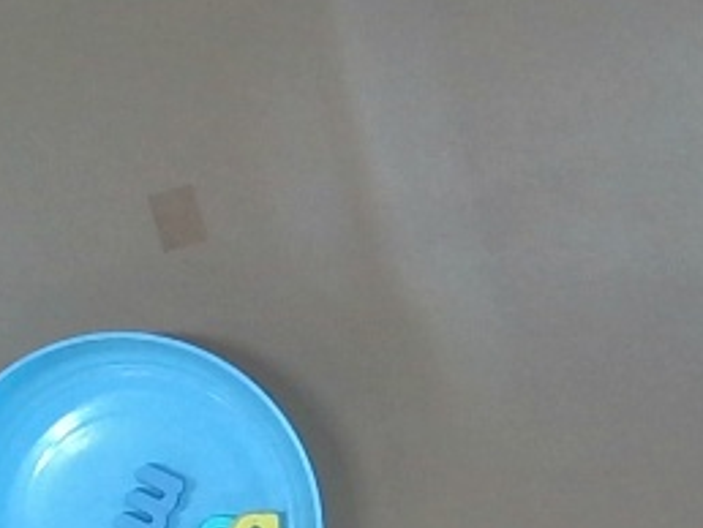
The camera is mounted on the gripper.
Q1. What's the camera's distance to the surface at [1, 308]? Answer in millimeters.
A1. 552

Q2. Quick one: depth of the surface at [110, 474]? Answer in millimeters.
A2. 538

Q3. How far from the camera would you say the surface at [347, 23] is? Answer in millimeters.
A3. 552

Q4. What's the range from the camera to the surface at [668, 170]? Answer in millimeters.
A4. 536

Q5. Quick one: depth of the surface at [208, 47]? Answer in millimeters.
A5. 556

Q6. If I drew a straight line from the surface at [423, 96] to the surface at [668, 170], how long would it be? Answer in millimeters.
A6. 129

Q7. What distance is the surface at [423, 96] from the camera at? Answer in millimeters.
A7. 547

